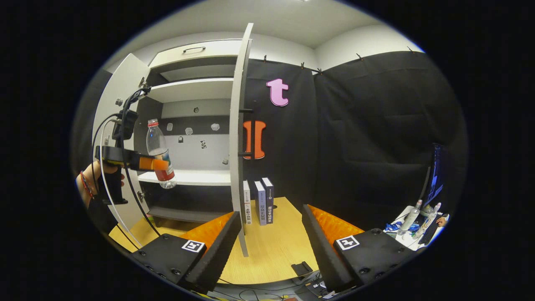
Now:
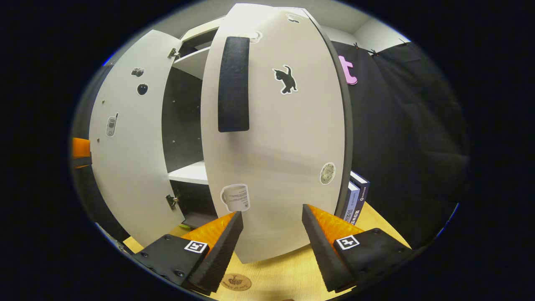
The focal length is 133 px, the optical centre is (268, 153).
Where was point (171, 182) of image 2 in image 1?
[140, 182]
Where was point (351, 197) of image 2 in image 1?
[259, 195]
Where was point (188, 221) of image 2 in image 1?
[151, 212]
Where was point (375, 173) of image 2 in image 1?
[299, 179]
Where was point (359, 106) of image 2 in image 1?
[284, 125]
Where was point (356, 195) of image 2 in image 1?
[263, 194]
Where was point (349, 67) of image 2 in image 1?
[284, 89]
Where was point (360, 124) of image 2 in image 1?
[283, 139]
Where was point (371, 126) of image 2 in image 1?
[294, 140]
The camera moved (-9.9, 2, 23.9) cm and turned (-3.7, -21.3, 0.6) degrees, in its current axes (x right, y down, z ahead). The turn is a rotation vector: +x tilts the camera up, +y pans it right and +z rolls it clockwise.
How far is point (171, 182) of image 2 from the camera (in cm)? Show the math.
In image 1: (140, 182)
Lens distortion: too large to triangulate
Depth by eye ≈ 34.6 cm
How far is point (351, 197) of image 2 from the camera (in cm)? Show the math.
In image 1: (259, 195)
Lens distortion: too large to triangulate
Depth by eye ≈ 37.5 cm
